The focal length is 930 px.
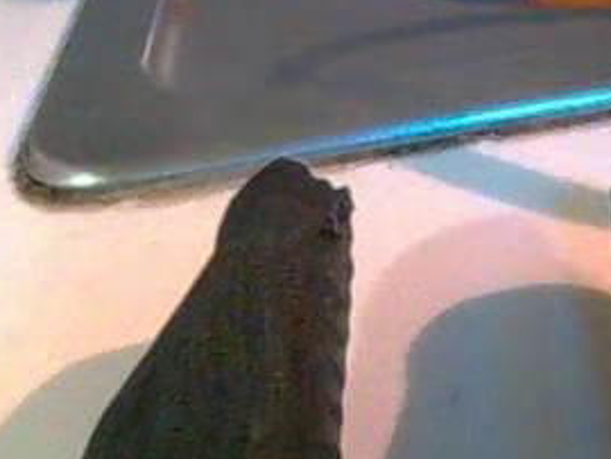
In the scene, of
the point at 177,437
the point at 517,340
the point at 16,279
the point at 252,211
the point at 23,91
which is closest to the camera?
the point at 177,437

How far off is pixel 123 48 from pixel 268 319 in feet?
0.410

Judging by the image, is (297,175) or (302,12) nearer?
(297,175)

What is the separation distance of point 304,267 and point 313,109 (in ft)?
0.247

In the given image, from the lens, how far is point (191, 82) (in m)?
0.169

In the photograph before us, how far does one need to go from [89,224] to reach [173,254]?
0.017 meters

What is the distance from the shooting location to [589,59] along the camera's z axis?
0.144 meters

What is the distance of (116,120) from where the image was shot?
0.162m

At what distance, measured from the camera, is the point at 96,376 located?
0.393 ft

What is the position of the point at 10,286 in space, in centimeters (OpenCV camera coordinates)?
(-4.2, 0.8, 13.6)

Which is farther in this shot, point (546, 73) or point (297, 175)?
point (546, 73)

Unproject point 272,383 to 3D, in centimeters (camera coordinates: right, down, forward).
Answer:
(-0.2, 1.1, 6.9)

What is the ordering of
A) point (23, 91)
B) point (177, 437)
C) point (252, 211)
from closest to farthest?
point (177, 437), point (252, 211), point (23, 91)

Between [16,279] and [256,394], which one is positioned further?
[16,279]

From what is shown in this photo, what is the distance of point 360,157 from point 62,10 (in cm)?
10.4

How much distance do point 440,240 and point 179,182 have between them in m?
0.044

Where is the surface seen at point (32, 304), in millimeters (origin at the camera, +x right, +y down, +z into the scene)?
(-37, 10, 132)

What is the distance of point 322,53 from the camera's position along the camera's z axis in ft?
0.550

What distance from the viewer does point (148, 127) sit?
0.158 metres

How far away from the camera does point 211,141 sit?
0.151m

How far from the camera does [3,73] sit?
192 millimetres

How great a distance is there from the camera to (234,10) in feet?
0.628

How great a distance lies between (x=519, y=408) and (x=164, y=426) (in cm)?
5.2
